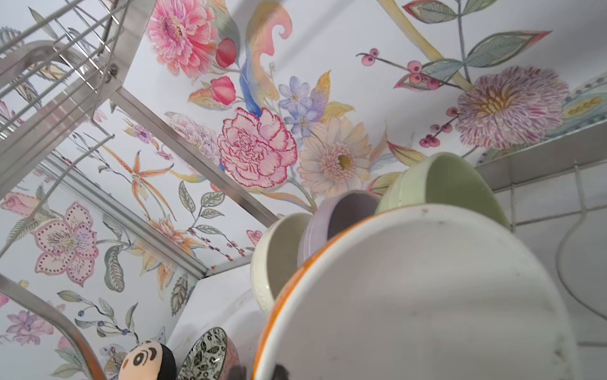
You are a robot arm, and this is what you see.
Operator: quick check: the point at (245, 126) or the point at (82, 86) closer to cam? Answer in a sentence.
Robot: Between the point at (245, 126) and the point at (82, 86), the one more in the foreground is the point at (82, 86).
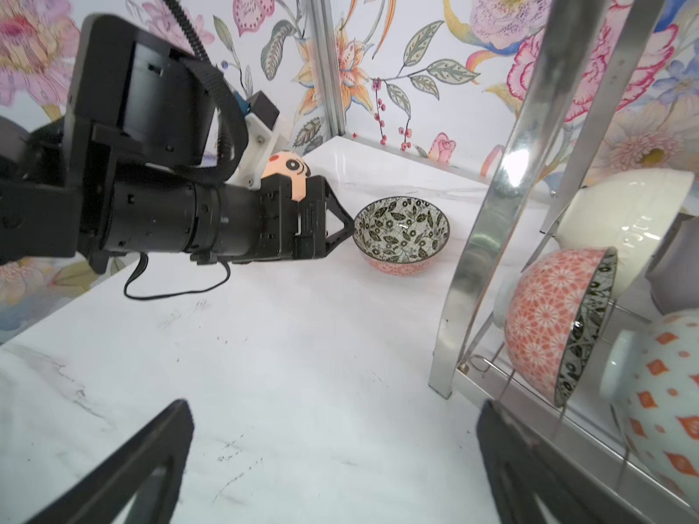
Operator: quick check: the point at (333, 236) or the point at (212, 388) closer to cam? Answer in a sentence.
Robot: Between the point at (333, 236) and the point at (212, 388), the one more in the foreground is the point at (333, 236).
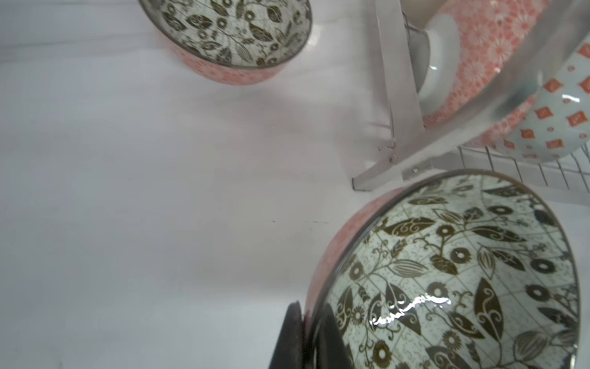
Operator: quick check: the point at (189, 21) or the point at (569, 321) closer to cam? Answer in a sentence.
Robot: Between the point at (189, 21) and the point at (569, 321), the one more in the foreground is the point at (569, 321).
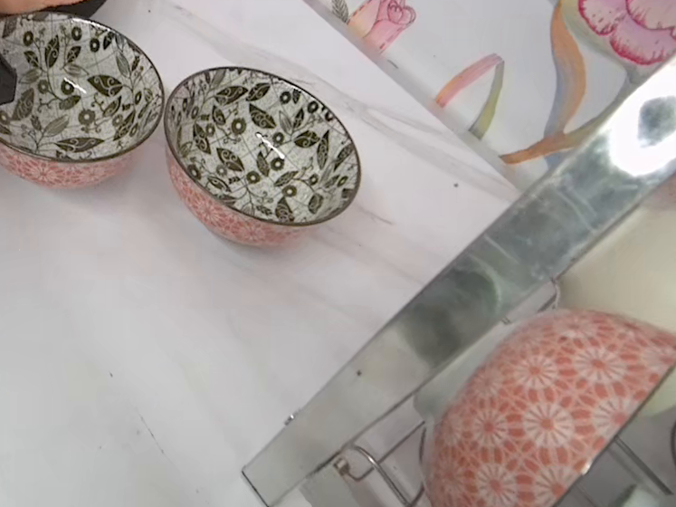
Operator: quick check: the point at (443, 399) or the point at (439, 51) closer to cam? Answer in a sentence.
Robot: Between the point at (443, 399) and the point at (439, 51), the one more in the foreground is the point at (443, 399).
